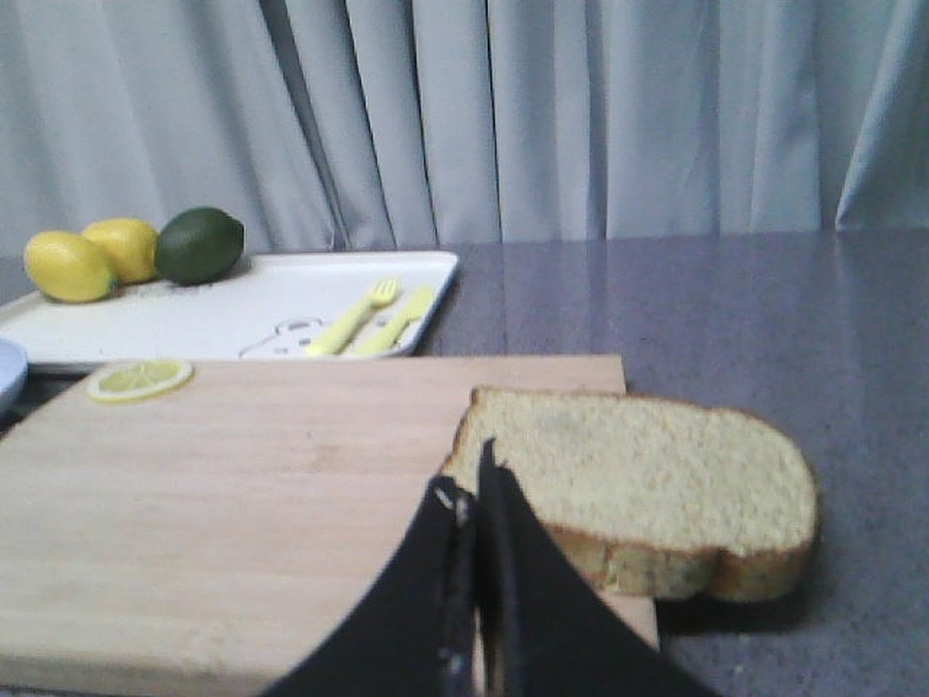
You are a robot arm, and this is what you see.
(1) Which horizontal and vertical shift centers the end effector on the wooden cutting board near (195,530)? Use a full sentence.
Solution: In the plane perpendicular to the gripper's axis, the tool must move to align with the wooden cutting board by 11.0 cm left and 10.5 cm down.
(2) What advance is still needed to bring the fingertips level with the bread? Use a full sentence.
Solution: Projected onto the approach axis, the distance from the fingertips to the bread comes to 12.6 cm.
(3) How much left-right adjustment before the fingers are lined up with the bread? Use a full sentence.
Solution: The off-center distance of the bread from the gripper centerline is 7.2 cm right.
(4) How far forward must the end effector still travel before its fingertips come level with the wooden cutting board? Use a full sentence.
Solution: The fingertips would come level with the wooden cutting board after a forward move of 14.4 cm.
